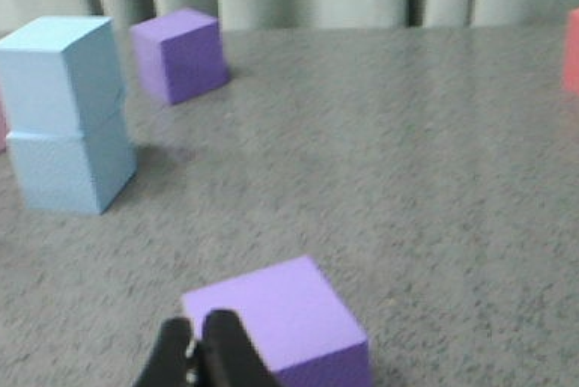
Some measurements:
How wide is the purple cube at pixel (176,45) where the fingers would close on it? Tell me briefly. The purple cube at pixel (176,45) is approximately 77mm in width.
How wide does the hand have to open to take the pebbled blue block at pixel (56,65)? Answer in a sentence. From the image, the width of the pebbled blue block at pixel (56,65) is estimated at 82mm.
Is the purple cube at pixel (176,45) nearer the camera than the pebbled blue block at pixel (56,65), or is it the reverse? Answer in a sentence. Comparing how far the purple cube at pixel (176,45) and the pebbled blue block at pixel (56,65) are from the camera, the nearer is the pebbled blue block.
